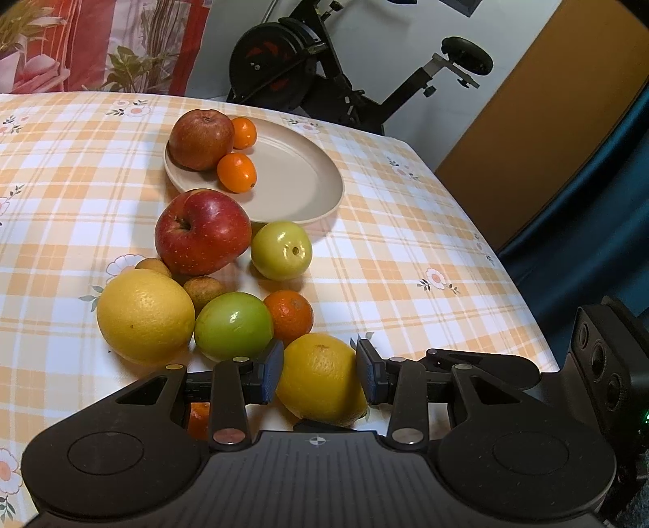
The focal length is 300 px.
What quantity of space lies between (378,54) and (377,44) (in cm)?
5.0

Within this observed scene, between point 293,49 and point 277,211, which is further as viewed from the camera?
point 293,49

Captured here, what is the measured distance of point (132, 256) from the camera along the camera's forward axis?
0.203 m

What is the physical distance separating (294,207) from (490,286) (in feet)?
0.973

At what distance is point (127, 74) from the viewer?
1.871ft

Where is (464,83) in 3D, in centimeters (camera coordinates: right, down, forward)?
(53.7, -69.9, 84.4)

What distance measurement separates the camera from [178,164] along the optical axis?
263 millimetres

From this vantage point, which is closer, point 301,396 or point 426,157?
point 301,396

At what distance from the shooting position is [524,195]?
69.8 cm

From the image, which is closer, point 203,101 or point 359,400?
point 359,400

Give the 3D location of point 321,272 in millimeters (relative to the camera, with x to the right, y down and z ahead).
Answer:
(4, -2, 273)

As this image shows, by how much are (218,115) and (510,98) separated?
2.502 feet

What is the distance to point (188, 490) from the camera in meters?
0.042

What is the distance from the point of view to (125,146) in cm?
26.7

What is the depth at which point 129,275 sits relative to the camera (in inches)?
5.67

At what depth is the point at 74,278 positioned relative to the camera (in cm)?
17.0

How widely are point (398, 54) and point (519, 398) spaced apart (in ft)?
4.916
